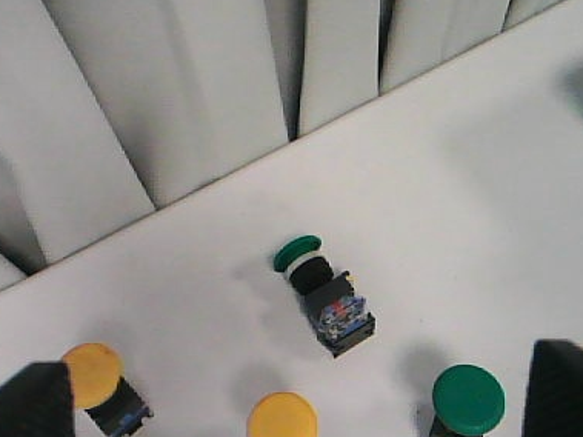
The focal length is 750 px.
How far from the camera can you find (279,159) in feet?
1.96

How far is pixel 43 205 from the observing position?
498 mm

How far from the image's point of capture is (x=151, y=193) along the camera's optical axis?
0.58 meters

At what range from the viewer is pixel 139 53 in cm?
44.6

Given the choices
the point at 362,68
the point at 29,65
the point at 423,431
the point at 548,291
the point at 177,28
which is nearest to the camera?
the point at 29,65

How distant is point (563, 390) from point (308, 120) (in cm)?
50.7

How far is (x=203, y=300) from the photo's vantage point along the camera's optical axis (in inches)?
21.29

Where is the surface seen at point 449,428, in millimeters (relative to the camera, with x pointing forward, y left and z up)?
(408, -85, -113)

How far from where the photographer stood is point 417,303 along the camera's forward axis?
20.51 inches

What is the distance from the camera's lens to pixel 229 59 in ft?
1.55

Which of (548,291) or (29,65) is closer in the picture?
(29,65)

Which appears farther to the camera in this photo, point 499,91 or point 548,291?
point 499,91

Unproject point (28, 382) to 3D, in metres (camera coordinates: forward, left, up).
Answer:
(0.099, 0.034, -0.021)

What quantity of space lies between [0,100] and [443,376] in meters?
0.28

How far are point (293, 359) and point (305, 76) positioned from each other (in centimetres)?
19.9

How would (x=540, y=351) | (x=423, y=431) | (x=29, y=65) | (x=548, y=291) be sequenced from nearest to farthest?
(x=540, y=351), (x=29, y=65), (x=423, y=431), (x=548, y=291)

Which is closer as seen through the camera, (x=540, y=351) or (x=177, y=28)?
(x=540, y=351)

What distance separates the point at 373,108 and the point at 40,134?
10.85 inches

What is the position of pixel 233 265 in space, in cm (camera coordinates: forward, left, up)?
(55.2, 4.2, -3.4)

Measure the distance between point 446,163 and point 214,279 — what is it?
198 mm

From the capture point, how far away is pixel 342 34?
513 millimetres

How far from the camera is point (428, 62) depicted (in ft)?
2.02

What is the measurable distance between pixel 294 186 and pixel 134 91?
0.15 metres
